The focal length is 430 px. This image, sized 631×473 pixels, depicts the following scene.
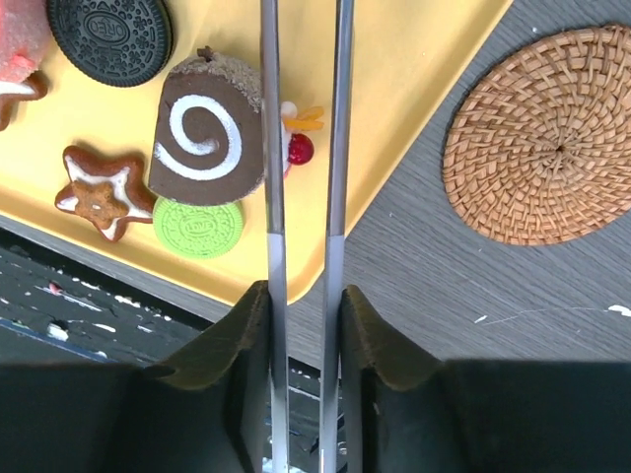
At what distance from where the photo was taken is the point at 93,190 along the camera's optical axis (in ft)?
0.65

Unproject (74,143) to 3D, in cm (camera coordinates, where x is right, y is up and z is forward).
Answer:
(-11.4, 4.4, 20.1)

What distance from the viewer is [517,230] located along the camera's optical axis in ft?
0.74

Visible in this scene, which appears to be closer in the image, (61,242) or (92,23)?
(92,23)

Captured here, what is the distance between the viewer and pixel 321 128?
0.585ft

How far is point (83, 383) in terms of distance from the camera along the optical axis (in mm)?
33

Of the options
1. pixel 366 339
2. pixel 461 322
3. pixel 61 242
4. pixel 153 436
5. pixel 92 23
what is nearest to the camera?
pixel 153 436

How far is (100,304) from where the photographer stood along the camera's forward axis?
265 mm

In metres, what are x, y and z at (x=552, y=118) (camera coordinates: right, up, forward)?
(0.107, 0.053, 0.192)

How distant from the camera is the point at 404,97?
189 mm

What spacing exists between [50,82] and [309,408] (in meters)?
0.26

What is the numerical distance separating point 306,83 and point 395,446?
164mm

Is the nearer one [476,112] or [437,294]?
[476,112]

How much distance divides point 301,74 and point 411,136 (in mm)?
55

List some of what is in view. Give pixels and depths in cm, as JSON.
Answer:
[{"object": "brown swirl roll", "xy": [201, 142], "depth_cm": 16.6}, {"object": "brown iced star cookie", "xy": [103, 186], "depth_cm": 19.9}, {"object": "black embossed sandwich cookie", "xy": [109, 34], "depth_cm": 16.4}, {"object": "green disc cookie", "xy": [197, 227], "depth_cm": 21.3}]

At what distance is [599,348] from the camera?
280mm

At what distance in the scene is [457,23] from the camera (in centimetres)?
17.2

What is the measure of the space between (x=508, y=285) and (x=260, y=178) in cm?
16.4
